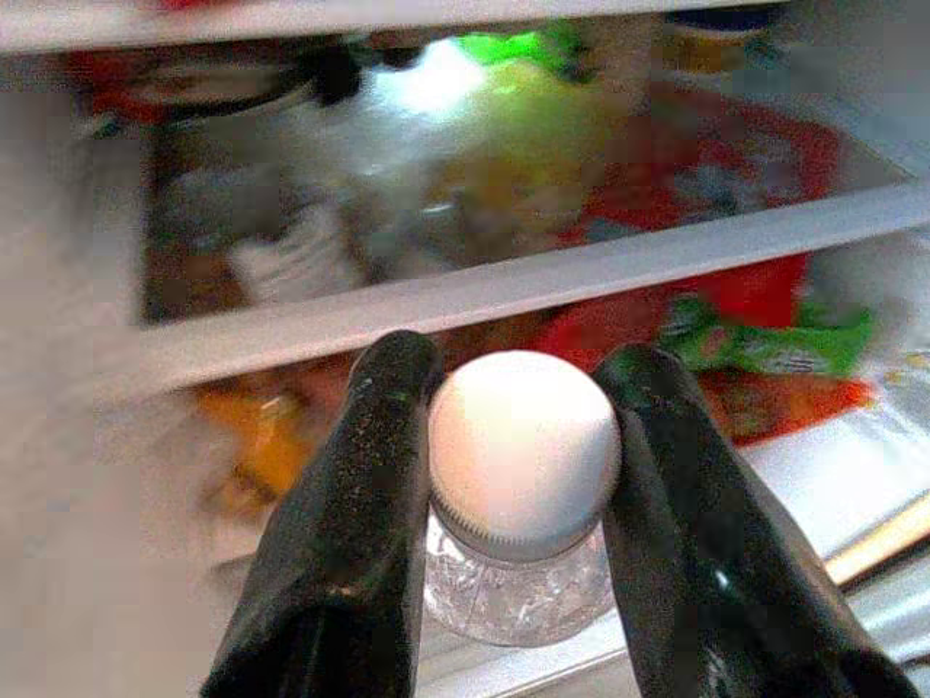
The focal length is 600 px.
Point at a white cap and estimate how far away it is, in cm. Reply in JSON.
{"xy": [525, 435], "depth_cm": 8.1}
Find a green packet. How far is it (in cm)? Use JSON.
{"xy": [824, 348], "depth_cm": 45.3}
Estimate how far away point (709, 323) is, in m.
0.45
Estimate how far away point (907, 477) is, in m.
0.52
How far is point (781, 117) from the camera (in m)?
0.48
